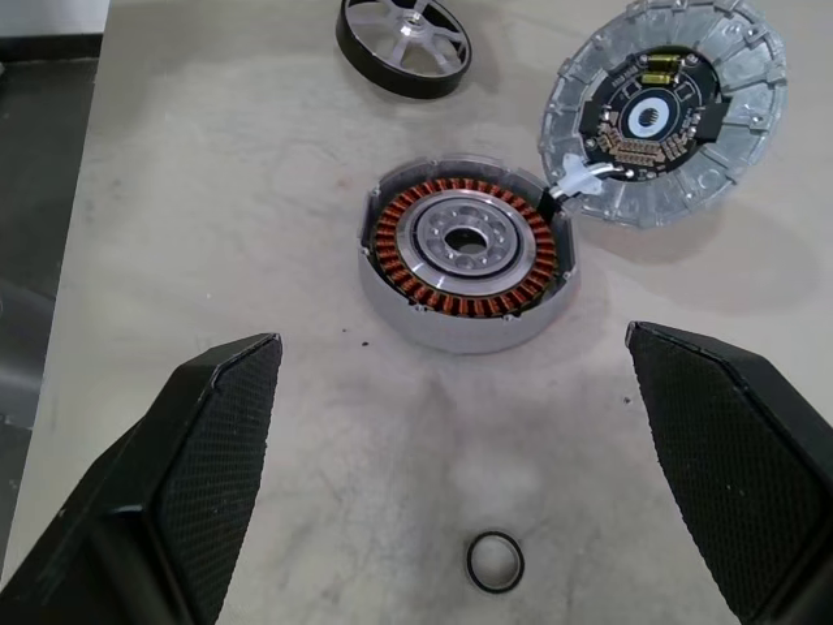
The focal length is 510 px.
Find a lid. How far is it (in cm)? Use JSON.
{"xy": [672, 97], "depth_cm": 19.7}
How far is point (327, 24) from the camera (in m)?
0.349
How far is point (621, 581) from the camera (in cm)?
16.7
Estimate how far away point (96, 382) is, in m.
0.198
